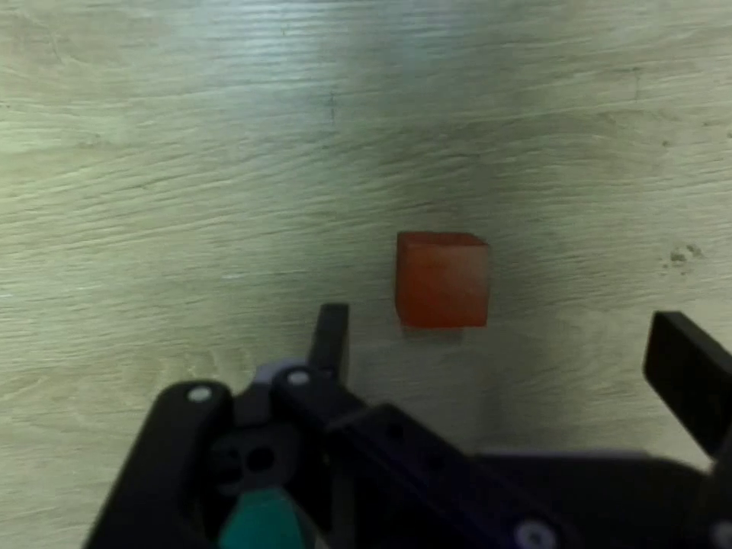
(1) Please report the distance between the lens and the red block at <442, 284>.
Solution: Looks like 263 millimeters.
(2) What's the depth to point <512, 388>?
Solution: It's 322 millimeters away.
(3) For this image, determine the depth of point <678, 37>.
Solution: 288 millimeters or so.
(4) How far does point <5, 413> lie from the point of view of this shot?
Solution: Depth: 305 millimeters.
(5) Report the depth value at point <585, 487>.
Solution: Point <585, 487> sits about 89 millimeters away.
(6) Is point <508, 513> less than 47 millimeters away from where the picture was taken? True or false?
Solution: False.
(7) What's the range from the camera to point <551, 370>?
Solution: Depth: 321 millimeters.
